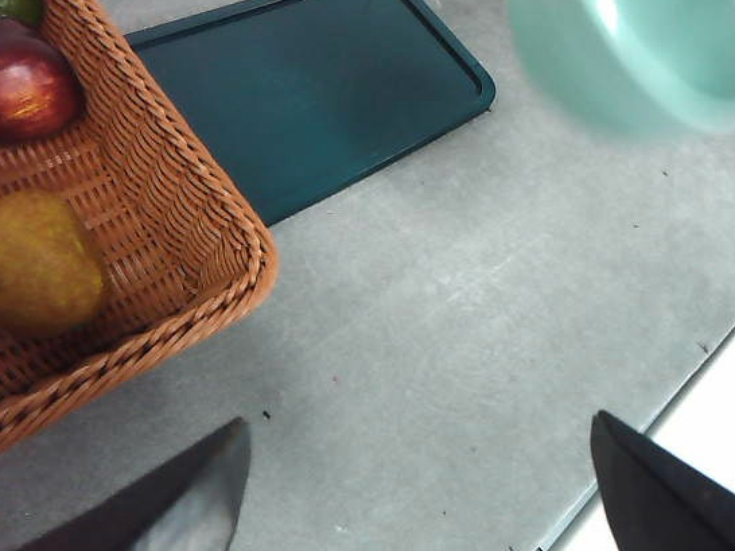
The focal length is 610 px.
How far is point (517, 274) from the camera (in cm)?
43.4
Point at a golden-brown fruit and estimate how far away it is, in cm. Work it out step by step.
Position in the image: (43, 267)
Edges: (45, 191), (45, 336)
Size in pixels = 336 − 191 = 145 px
Physical size ≈ 7.0 cm
Distance from the camera = focal length × physical size / size in pixels = 610 × 7.0 / 145 = 29.4 cm
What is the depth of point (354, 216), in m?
0.412
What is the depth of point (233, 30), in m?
0.445
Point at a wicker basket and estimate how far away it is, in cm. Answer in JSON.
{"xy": [190, 253], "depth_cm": 33.9}
